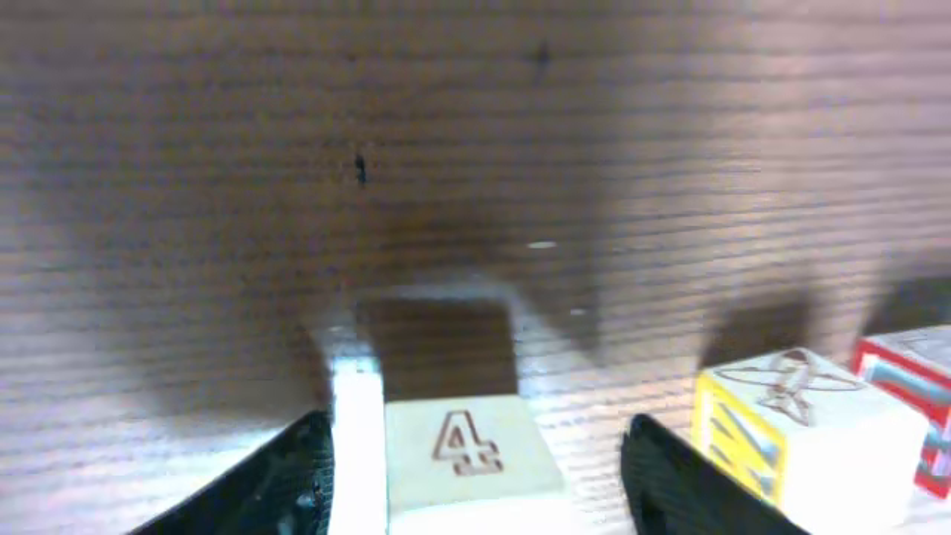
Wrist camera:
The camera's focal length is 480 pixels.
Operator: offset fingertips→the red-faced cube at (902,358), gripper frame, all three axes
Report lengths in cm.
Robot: 10.4 centimeters to the right, 0.1 centimeters up, 2.4 centimeters forward
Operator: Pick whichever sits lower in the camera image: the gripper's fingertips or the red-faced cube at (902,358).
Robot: the gripper's fingertips
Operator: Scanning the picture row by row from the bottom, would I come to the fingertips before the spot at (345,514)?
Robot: no
